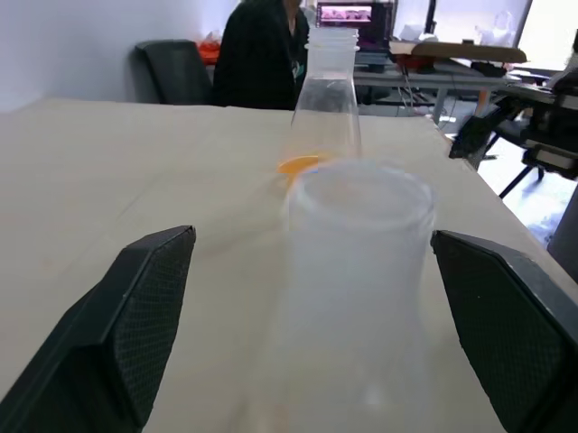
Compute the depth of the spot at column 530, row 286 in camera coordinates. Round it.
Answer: around 0.07 m
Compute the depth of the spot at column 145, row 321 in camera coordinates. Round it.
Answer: around 0.07 m
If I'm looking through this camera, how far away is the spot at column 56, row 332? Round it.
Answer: around 0.06 m
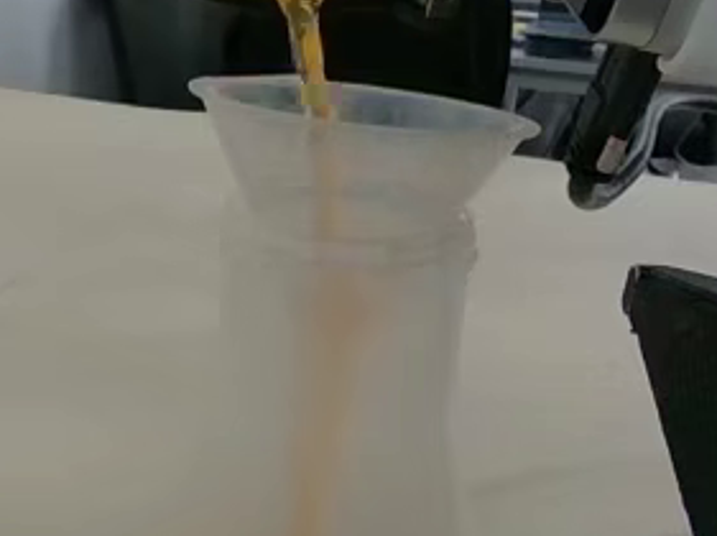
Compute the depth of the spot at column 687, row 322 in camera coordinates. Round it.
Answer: around 0.10 m
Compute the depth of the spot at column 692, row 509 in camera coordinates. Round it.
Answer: around 0.09 m
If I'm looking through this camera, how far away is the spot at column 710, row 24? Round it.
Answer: around 0.19 m
